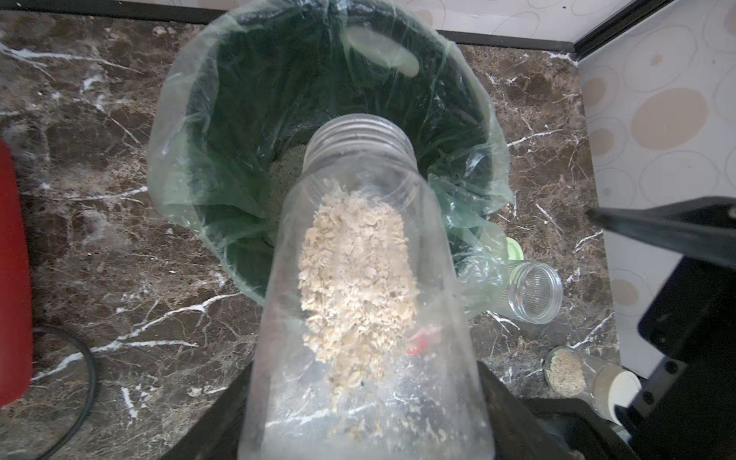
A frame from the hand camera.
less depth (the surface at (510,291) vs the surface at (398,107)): the surface at (398,107)
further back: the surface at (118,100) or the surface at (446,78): the surface at (118,100)
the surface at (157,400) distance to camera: 0.328 m
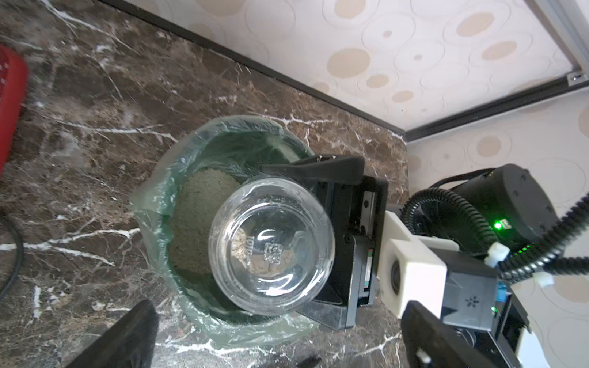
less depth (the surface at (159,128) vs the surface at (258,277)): the surface at (258,277)
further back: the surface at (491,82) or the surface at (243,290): the surface at (491,82)
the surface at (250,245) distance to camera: 0.150 m
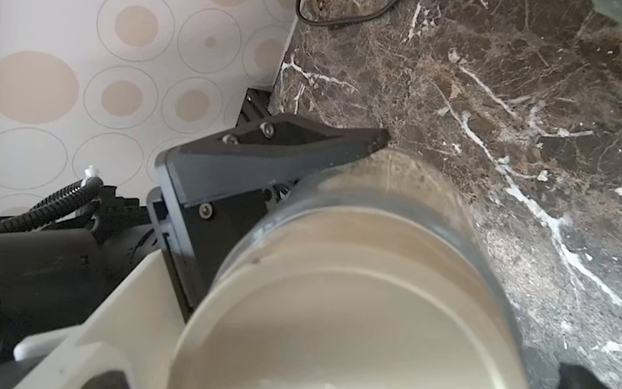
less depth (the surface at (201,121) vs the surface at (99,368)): the surface at (99,368)
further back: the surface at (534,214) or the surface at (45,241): the surface at (534,214)
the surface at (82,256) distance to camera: 0.231 m
